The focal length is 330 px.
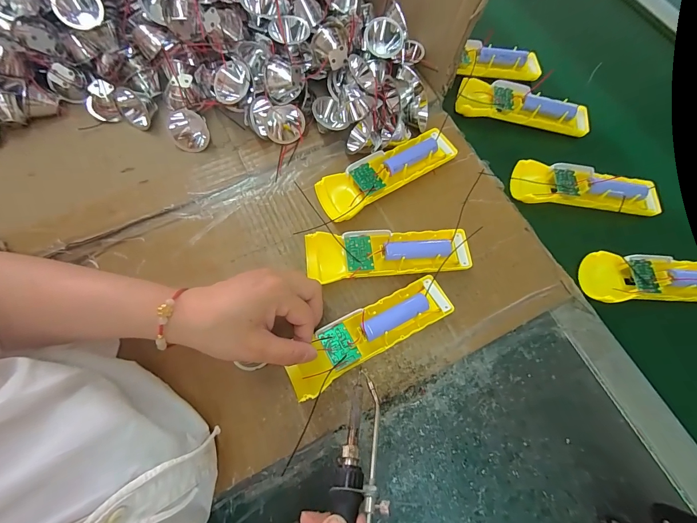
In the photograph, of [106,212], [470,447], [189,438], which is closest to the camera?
[189,438]

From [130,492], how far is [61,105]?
392 millimetres

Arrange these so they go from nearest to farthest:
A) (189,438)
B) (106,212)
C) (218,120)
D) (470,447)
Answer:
(189,438) < (470,447) < (106,212) < (218,120)

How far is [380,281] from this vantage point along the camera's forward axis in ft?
1.09

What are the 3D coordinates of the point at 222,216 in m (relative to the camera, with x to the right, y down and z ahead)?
(-0.133, -0.048, 0.347)

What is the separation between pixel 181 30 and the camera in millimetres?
327

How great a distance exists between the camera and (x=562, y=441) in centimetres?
28.3

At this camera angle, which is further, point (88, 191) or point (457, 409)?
point (88, 191)

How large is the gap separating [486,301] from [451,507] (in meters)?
0.18

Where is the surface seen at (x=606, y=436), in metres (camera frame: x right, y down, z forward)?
(0.220, 0.149, 0.280)

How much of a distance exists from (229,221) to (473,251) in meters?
0.26

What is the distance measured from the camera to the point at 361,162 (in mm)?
342

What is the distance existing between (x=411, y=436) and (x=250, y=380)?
5.94 inches

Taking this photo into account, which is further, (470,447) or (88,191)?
(88,191)

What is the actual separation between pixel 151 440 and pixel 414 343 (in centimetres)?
21.9

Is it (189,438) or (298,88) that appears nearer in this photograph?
(189,438)

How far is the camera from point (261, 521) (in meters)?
0.27

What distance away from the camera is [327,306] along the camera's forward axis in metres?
0.32

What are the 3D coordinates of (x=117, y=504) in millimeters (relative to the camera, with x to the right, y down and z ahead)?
(-131, 137, 186)

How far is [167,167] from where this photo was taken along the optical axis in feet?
1.15

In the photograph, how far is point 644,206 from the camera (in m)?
0.34

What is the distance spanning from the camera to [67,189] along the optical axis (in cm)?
32.9

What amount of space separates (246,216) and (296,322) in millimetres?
144
